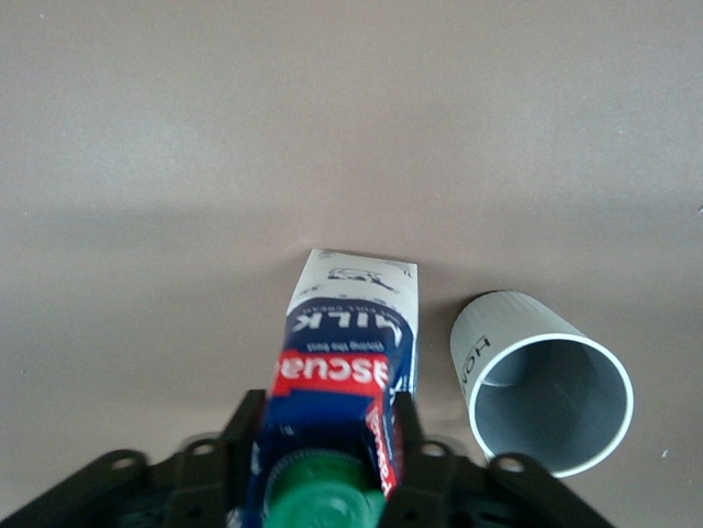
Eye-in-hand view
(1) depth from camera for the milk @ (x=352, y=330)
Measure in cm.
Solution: 17.4 cm
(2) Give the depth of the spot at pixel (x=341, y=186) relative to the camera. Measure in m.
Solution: 0.298 m
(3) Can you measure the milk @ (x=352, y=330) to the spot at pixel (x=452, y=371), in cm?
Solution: 17.0 cm
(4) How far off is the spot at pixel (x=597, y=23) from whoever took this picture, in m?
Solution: 0.264 m
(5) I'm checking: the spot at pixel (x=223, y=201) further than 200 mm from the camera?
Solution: Yes
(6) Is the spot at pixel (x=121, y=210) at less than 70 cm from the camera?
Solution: Yes
